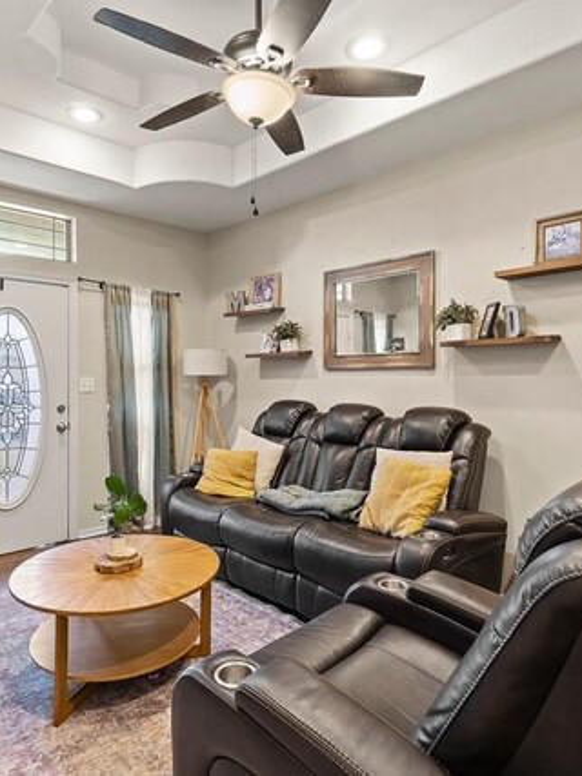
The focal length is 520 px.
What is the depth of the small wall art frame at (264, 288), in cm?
462.9
